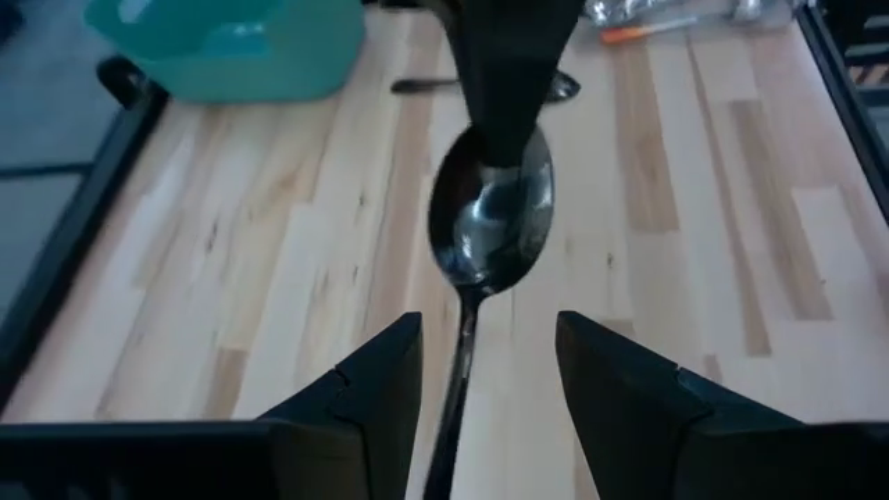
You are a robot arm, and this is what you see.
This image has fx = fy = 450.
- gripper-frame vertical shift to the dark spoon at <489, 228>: 1.3 cm up
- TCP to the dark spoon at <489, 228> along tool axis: 4.6 cm
